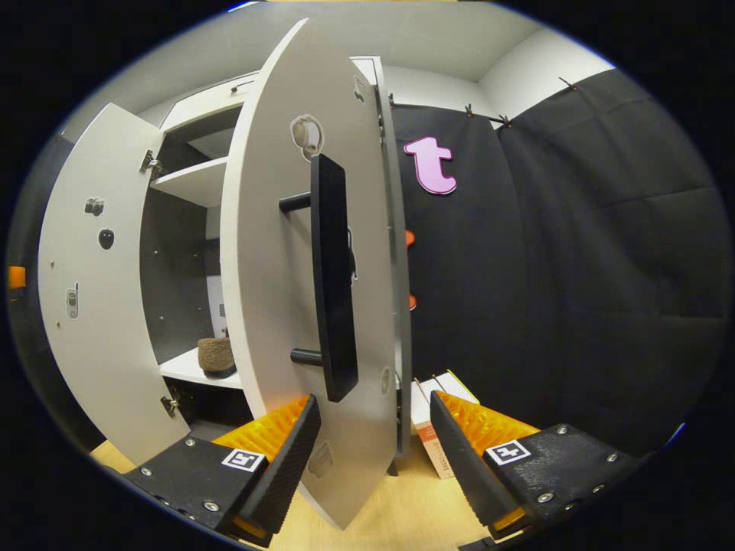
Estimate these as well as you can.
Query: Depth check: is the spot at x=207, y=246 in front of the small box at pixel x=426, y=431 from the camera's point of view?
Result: No
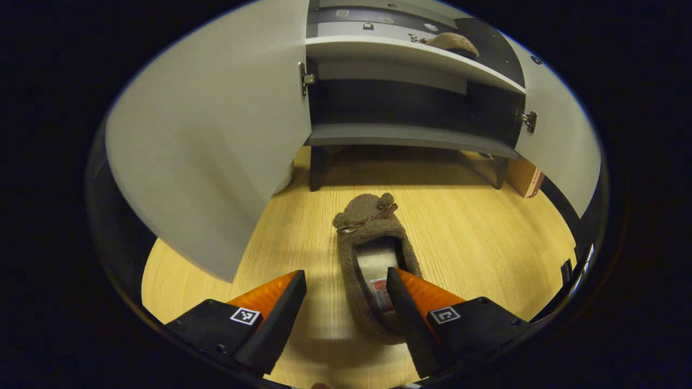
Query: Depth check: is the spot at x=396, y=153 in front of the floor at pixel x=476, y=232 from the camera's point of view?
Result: No
